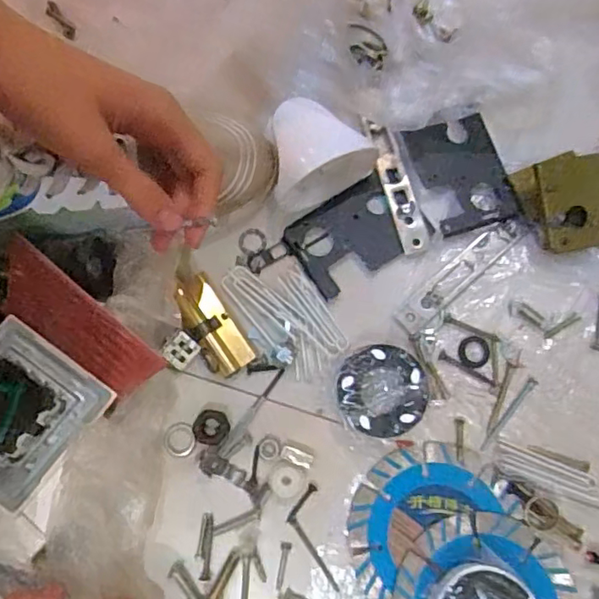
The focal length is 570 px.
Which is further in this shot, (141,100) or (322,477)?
(322,477)

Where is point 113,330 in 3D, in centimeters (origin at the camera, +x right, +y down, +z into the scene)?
(-10.8, 1.8, 33.5)

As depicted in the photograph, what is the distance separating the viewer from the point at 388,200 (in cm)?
40.0

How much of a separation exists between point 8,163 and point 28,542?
21.1 centimetres

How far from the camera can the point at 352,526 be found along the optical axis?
1.203 feet

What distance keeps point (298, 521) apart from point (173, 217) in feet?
0.68

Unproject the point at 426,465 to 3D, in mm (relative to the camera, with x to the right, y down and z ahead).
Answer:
(82, 106, 372)

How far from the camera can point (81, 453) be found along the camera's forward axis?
13.02 inches

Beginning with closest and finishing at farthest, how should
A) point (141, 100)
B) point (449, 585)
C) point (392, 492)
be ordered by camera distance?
point (141, 100) → point (449, 585) → point (392, 492)

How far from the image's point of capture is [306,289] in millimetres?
390

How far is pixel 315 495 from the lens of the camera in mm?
371

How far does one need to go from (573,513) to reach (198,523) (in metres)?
0.24

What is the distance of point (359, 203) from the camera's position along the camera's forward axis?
1.308 feet

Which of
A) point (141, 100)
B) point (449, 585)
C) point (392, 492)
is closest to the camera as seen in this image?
point (141, 100)

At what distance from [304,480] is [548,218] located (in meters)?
0.24

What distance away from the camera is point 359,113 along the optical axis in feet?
1.31

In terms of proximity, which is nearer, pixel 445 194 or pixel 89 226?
pixel 89 226

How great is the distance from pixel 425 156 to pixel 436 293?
0.10 m

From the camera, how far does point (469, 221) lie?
393mm

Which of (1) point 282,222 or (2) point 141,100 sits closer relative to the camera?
(2) point 141,100

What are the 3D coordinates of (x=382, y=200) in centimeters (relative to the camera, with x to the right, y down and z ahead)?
(5.9, -7.0, 40.2)

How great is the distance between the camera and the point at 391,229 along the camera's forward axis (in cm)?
39.8

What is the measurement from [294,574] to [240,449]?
0.271ft
